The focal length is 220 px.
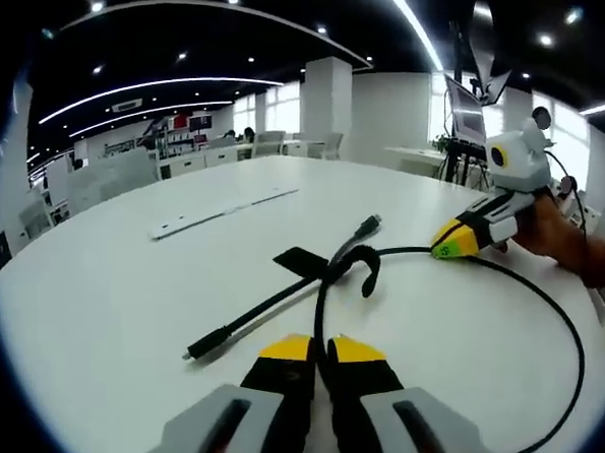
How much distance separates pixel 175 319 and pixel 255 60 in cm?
536.7

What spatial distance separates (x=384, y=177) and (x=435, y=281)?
1.555ft

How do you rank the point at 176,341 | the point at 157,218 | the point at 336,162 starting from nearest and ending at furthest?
the point at 176,341 < the point at 157,218 < the point at 336,162

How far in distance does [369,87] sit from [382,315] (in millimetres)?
5875

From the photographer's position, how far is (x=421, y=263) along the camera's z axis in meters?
0.19

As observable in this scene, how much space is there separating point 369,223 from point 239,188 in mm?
334

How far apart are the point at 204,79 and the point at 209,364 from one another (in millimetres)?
5863

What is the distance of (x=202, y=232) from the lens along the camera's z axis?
279 mm

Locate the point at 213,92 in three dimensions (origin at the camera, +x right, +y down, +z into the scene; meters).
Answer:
(-2.997, -4.382, 5.590)

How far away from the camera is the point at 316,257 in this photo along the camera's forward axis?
21.3 centimetres

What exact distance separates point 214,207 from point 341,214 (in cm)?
22.4

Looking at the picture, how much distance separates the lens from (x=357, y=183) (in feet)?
1.64

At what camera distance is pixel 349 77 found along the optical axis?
12.437 ft

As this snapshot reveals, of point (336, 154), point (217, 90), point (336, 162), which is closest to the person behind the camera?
point (336, 162)

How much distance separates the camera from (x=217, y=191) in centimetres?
47.4

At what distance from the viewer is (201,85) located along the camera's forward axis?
474.0 cm

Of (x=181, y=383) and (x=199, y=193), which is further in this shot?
(x=199, y=193)

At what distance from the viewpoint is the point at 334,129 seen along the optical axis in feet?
13.09

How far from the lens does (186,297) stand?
0.529ft

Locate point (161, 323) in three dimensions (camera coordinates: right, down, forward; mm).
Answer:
(-114, 75, 131)

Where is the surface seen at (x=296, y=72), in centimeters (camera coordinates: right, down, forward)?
(-23.2, -411.4, 464.7)

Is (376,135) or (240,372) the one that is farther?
(376,135)

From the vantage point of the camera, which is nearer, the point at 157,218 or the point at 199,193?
the point at 157,218
